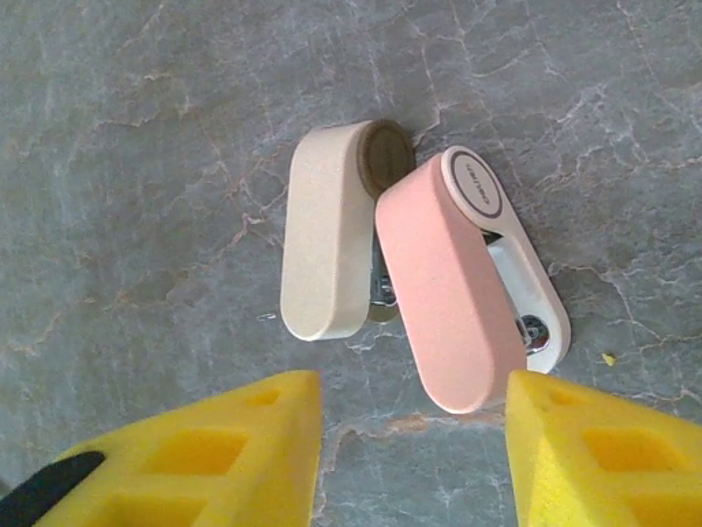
**On which side, left or right, of the fingers is the stapler near [484, 316]?
[A] left [B] right**
[B] right

**How far in front of the end effector tip, along its axis, is the stapler near [484, 316]? I need it in meters.**
0.028 m

